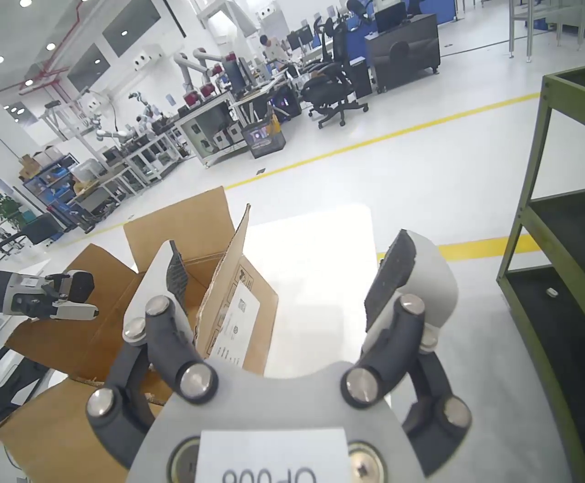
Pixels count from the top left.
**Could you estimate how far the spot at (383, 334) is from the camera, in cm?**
7.2 centimetres.

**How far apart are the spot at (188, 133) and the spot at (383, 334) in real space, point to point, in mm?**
4166 millimetres.

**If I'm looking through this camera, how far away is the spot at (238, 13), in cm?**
382.7 centimetres.

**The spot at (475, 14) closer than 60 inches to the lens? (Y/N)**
N.

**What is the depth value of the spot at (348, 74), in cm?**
274.8 centimetres.

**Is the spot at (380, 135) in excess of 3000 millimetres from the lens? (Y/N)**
N.

